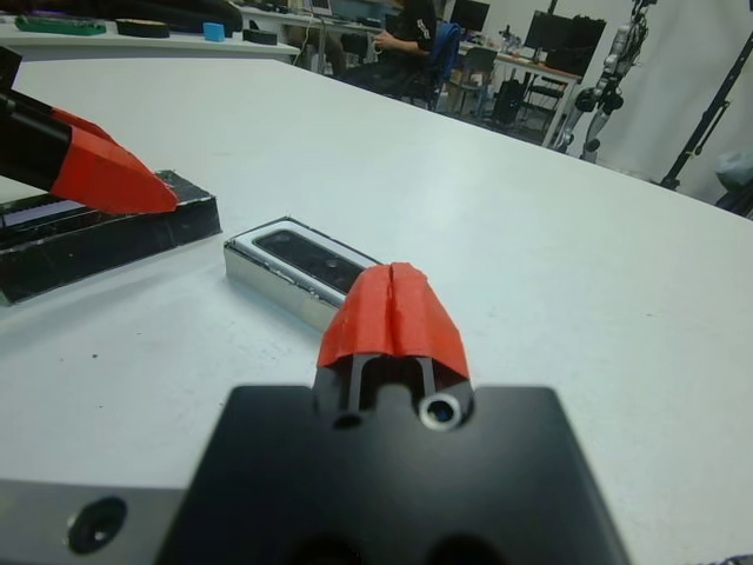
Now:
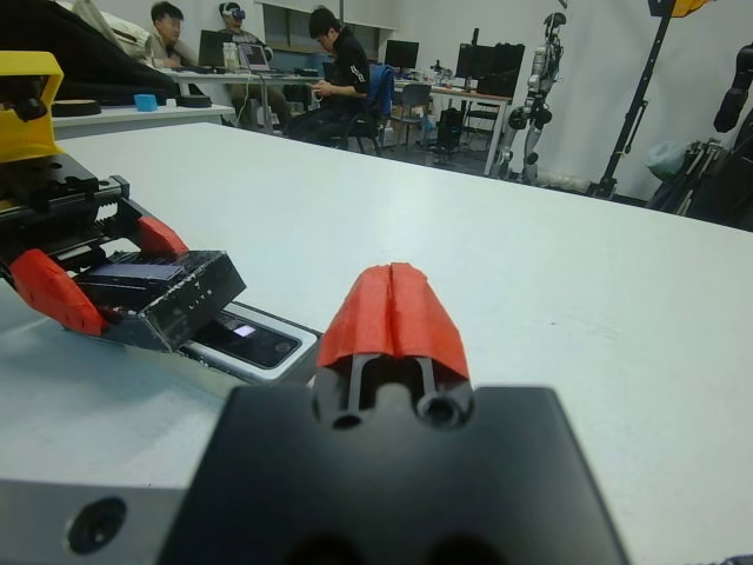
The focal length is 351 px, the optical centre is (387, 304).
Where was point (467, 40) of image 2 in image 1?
[543, 8]
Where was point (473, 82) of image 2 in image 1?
[542, 55]
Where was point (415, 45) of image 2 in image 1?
[485, 7]
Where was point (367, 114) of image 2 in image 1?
[426, 75]
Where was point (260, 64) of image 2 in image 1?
[323, 7]
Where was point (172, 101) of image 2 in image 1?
[238, 35]
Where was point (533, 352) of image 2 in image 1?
[634, 342]
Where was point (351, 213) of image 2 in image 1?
[428, 171]
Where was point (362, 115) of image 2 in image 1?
[420, 75]
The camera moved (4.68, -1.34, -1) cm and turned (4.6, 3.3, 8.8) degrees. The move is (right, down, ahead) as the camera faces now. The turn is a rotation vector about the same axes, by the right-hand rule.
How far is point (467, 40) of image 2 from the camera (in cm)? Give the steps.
Same point in image 1: (543, 8)
Lens distortion: small
With the camera's turn undone = (543, 8) rotated by (-4.6, -3.3, -8.8) degrees = (470, 41)
Disparity in x = 470 - 467 = 3 px, too small to triangulate
Estimated depth ≈ 322.6 cm
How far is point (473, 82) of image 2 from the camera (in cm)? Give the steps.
Same point in image 1: (542, 55)
Lens distortion: small
With the camera's turn undone = (542, 55) rotated by (-4.6, -3.3, -8.8) degrees = (477, 82)
Disparity in x = 477 - 473 = 4 px, too small to triangulate
Estimated depth ≈ 328.6 cm
